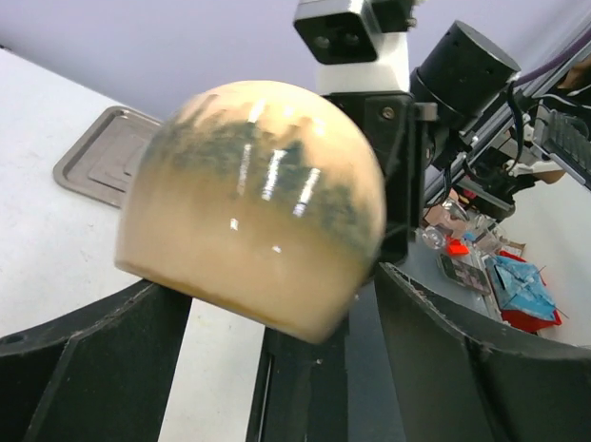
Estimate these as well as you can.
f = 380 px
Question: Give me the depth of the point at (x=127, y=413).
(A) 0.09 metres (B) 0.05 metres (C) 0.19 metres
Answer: (A)

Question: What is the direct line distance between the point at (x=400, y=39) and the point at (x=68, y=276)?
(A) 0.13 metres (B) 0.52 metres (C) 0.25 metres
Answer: (B)

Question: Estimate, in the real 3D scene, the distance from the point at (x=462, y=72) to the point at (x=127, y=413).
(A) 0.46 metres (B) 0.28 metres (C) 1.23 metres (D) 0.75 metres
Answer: (B)

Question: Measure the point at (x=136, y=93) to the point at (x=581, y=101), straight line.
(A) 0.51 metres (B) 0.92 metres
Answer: (B)

